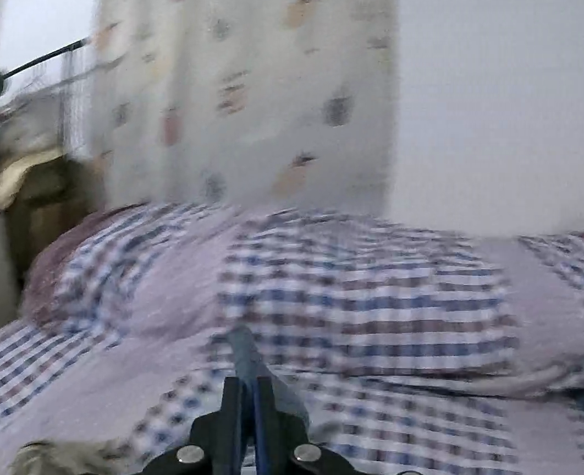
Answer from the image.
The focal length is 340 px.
[request] As seen in the photo, which lies farther from the camera: the spot at pixel 160,367 or the spot at pixel 60,190?
[reply] The more distant is the spot at pixel 60,190.
[request] Is the spot at pixel 153,254 at less than 0.4 metres from the camera? Return a boolean.
[reply] false
[request] Find the distance between the spot at pixel 115,153 and the camera. A rough figure will do.
[reply] The spot at pixel 115,153 sits about 1.20 metres away.
[request] The spot at pixel 428,80 is it farther from camera than the spot at pixel 351,250? Return a boolean.
[reply] true
[request] Calculate the distance from the spot at pixel 115,153 to the spot at pixel 160,367. A rough figure will do.
[reply] It comes to 0.95 metres.
[request] What depth would a depth sensor at the camera report for the spot at pixel 400,137? A rough figure will do.
[reply] That's 1.01 metres.
